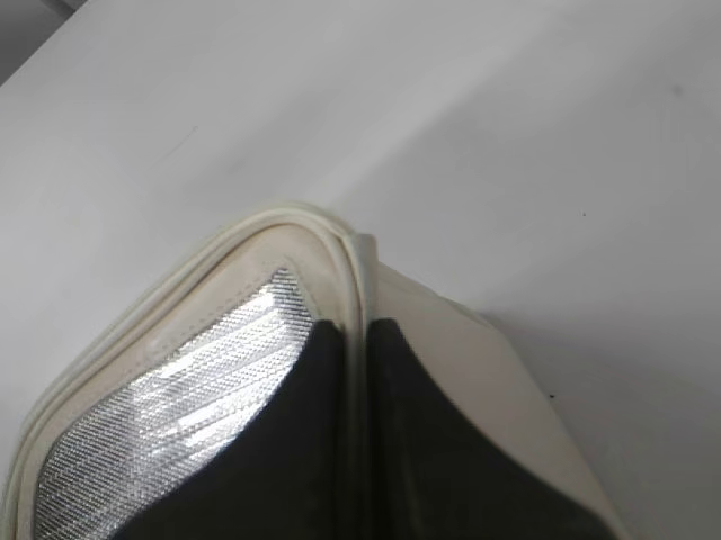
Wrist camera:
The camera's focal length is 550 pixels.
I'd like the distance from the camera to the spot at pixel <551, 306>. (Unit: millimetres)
~225 mm
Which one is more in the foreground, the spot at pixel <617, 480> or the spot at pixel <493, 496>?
the spot at pixel <493, 496>
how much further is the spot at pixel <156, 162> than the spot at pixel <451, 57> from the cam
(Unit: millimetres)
~88 mm
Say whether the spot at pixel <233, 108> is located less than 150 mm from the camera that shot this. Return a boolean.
false
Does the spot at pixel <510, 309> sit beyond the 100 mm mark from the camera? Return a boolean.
true
